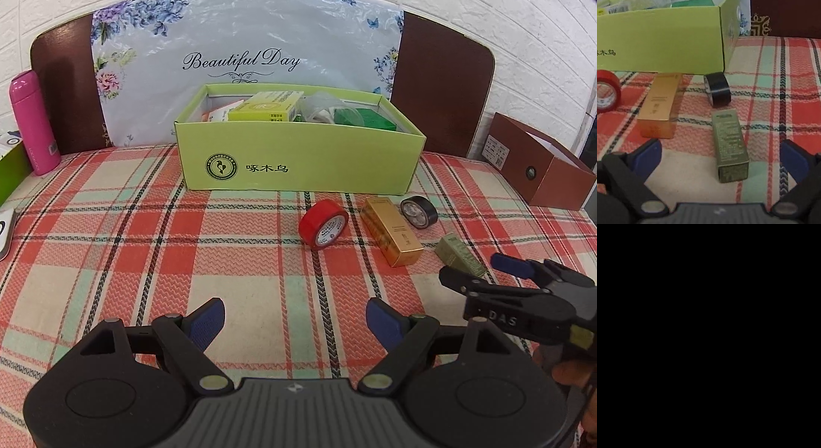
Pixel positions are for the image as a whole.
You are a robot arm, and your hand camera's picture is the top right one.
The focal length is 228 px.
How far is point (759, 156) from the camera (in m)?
0.180
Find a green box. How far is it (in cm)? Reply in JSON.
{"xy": [648, 41], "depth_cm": 27.7}
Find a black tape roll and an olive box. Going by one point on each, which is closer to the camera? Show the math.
Black tape roll: at (717, 88), depth ~ 22.6 cm
Olive box: at (730, 147), depth ~ 16.4 cm
Depths: 16.4 < 22.6
Closer: olive box
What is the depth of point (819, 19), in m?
0.370
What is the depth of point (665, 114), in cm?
19.8
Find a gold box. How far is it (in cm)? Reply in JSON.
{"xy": [659, 107], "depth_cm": 20.6}
